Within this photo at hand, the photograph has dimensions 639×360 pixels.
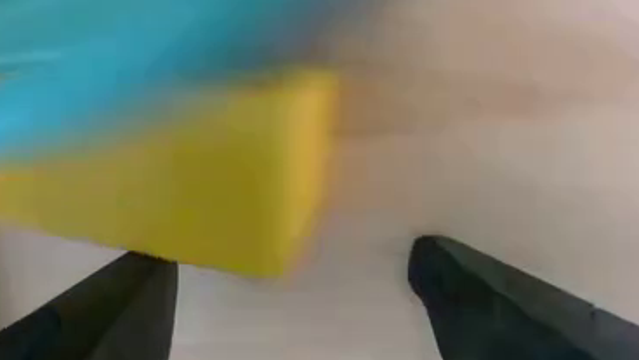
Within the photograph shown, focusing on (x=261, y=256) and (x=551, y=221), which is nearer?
(x=261, y=256)

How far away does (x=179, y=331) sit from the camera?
134 millimetres

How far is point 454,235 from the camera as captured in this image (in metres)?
0.113

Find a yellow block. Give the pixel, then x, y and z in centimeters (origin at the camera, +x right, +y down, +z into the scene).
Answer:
(171, 178), at (-2.4, 0.0, 8.7)

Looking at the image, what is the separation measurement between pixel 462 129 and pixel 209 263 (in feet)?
0.169

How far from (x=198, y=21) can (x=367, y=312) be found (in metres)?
0.069

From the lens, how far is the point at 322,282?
12.2cm

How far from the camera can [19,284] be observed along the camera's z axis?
137 mm

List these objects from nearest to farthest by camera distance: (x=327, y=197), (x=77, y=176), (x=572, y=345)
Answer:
(x=572, y=345), (x=77, y=176), (x=327, y=197)

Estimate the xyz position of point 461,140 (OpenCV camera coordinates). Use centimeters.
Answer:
(2.6, -0.7, 10.6)

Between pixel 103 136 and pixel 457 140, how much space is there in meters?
0.063

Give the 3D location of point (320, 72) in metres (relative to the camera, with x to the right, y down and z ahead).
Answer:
(0.000, -0.020, 0.105)

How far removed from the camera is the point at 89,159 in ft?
0.296

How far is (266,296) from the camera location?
12.5cm

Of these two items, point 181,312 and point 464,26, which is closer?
point 464,26

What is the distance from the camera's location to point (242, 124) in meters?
0.082

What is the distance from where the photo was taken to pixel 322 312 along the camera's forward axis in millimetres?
124
